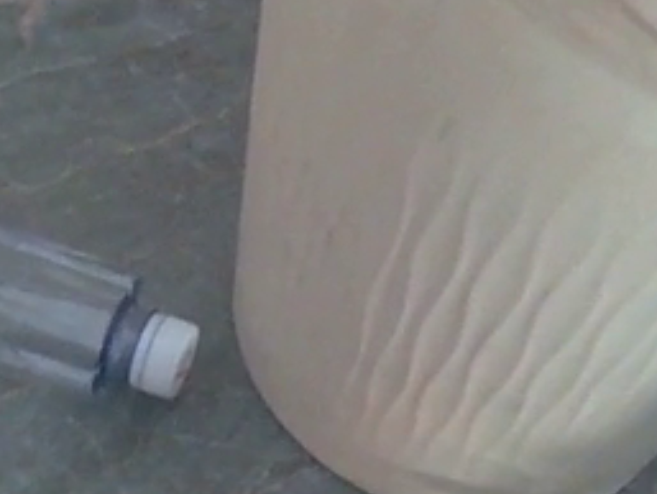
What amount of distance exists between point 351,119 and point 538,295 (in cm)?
7.5

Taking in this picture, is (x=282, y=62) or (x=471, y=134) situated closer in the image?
(x=471, y=134)

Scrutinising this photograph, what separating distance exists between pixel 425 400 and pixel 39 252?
0.17m

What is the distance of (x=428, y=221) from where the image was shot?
0.29 metres

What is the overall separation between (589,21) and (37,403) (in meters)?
0.29

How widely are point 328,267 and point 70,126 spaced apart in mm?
242

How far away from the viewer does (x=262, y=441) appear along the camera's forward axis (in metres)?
0.42

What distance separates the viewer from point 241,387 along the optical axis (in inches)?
17.38

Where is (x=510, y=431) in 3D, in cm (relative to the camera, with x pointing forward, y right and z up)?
(35.2, 6.5, -6.5)

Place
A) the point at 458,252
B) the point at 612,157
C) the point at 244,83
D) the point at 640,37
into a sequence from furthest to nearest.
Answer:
the point at 244,83 → the point at 458,252 → the point at 612,157 → the point at 640,37

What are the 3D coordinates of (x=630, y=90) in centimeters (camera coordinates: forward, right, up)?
(23.1, 7.0, 3.6)

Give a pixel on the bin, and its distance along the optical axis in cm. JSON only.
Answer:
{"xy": [556, 241], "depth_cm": 27.4}

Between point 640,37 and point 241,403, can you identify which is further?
point 241,403

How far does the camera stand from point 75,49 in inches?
22.52

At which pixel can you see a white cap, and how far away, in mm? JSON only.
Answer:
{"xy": [164, 357], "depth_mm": 397}

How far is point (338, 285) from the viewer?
342 mm

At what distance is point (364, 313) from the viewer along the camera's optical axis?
13.41 inches

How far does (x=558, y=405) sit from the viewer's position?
33.6cm

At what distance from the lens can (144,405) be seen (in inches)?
16.78
